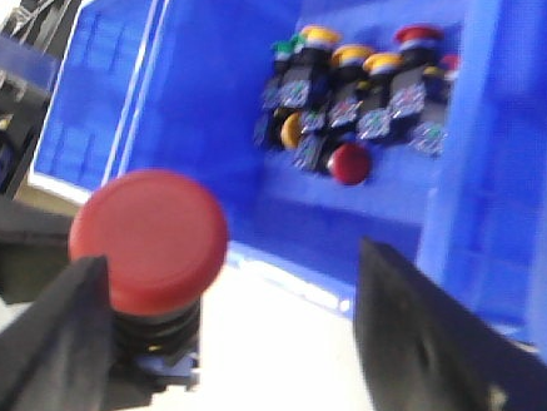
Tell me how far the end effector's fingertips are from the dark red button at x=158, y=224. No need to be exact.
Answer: ~27 mm
